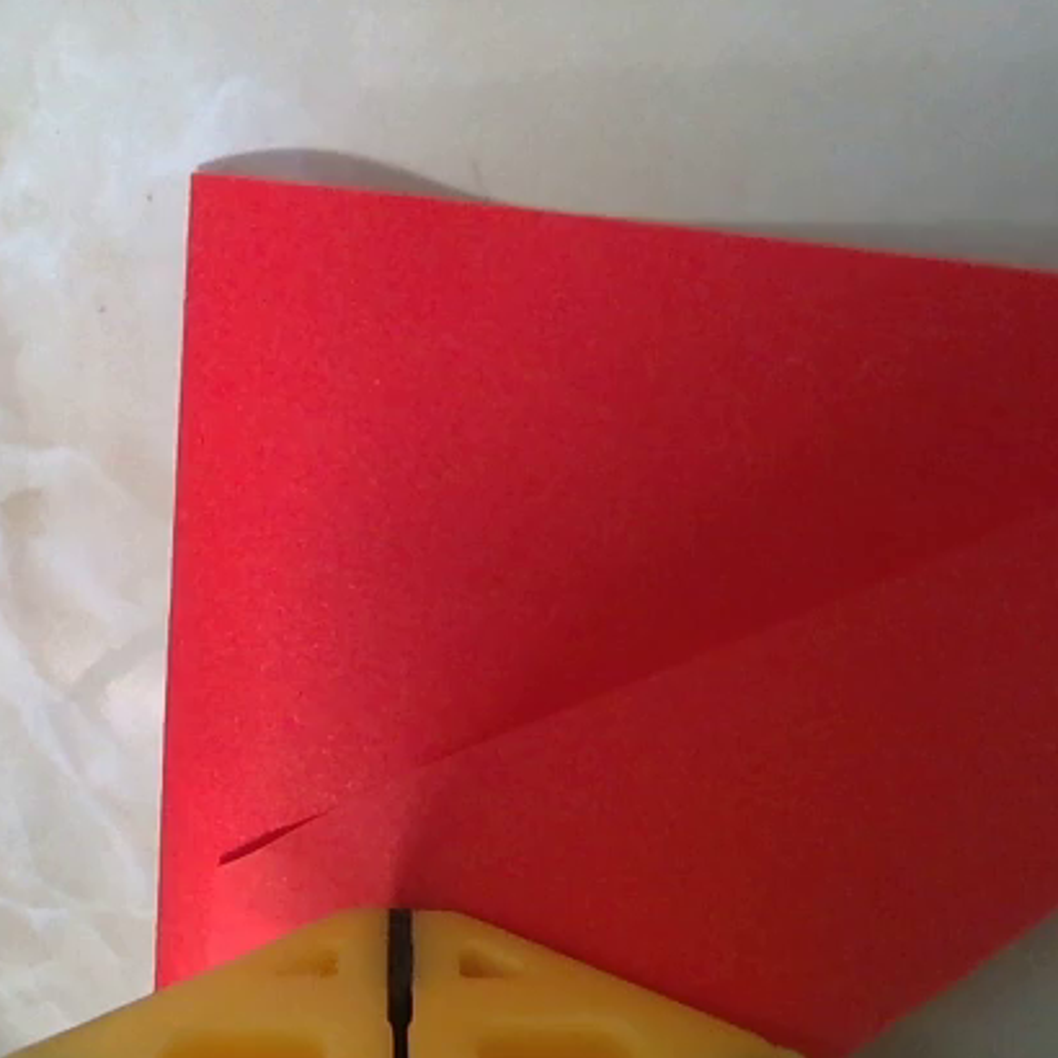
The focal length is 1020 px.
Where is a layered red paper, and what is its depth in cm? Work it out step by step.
Position in the image: (713, 612)
Edge pixels: (650, 984), (738, 238)
Size in the image = √((738 - 650)² + (984 - 238)²) = 751 px
Actual size ≈ 5.3 cm
Depth = focal length · actual size / size in the image = 1020 · 5.3 / 751 = 7.2 cm
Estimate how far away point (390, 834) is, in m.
0.087
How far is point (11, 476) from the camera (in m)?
0.110
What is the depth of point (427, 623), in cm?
8.0
